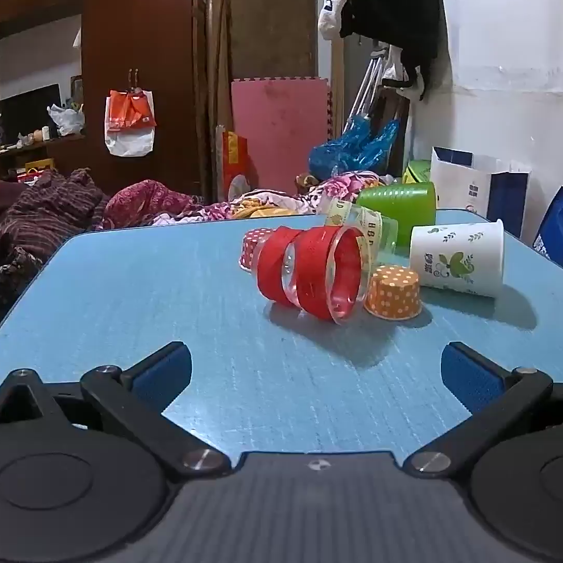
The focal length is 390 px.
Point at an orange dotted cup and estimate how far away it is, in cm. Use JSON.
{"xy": [394, 286], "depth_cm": 29.1}
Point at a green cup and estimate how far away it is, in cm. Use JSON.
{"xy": [408, 204], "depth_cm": 40.3}
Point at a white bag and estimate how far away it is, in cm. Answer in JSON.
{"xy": [129, 143], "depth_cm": 219.7}
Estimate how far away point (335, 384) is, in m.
0.231
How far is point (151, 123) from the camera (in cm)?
218.0
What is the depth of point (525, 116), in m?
0.897
